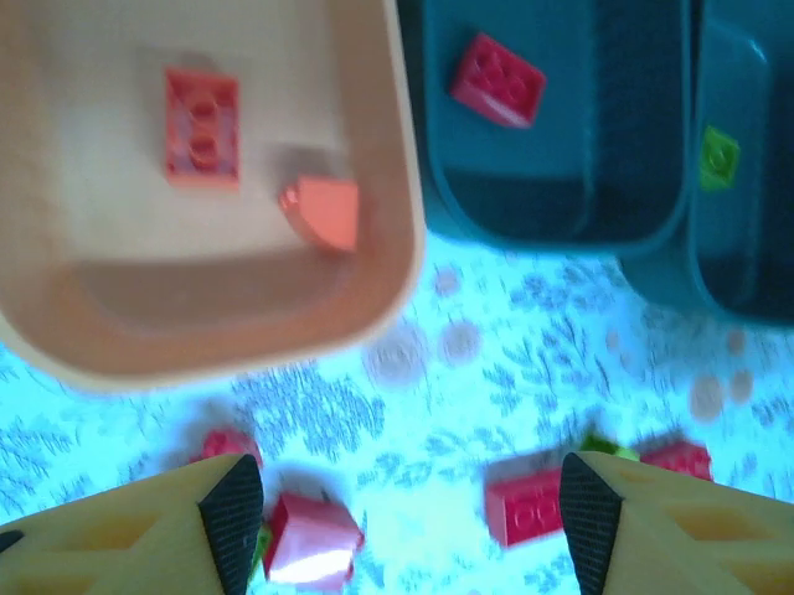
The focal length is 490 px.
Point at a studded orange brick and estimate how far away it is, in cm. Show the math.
Pixel: (201, 124)
Endpoints: (202, 71), (202, 182)
Size in pixels = 182 - 71 = 111 px
Actual size ≈ 5.0 cm
Depth = focal length * actual size / size in pixels = 490 * 5.0 / 111 = 22.1 cm
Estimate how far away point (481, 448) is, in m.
0.298
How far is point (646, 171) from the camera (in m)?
0.289
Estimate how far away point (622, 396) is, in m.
0.340
